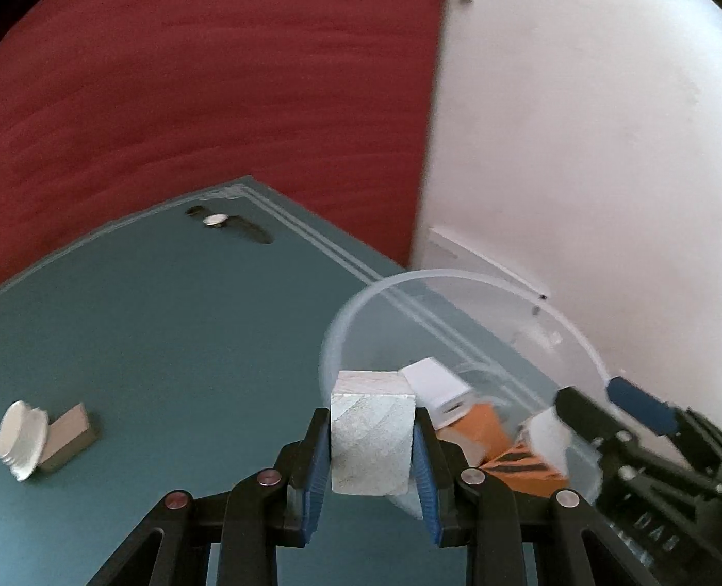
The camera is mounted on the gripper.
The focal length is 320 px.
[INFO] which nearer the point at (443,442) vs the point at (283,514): the point at (283,514)
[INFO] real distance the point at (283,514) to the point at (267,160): 62.1 cm
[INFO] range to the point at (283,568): 11.4 cm
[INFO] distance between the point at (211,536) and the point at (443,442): 7.6 cm
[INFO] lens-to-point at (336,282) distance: 31.3 cm
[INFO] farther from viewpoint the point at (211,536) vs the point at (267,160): the point at (267,160)
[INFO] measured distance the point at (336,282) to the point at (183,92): 44.0 cm
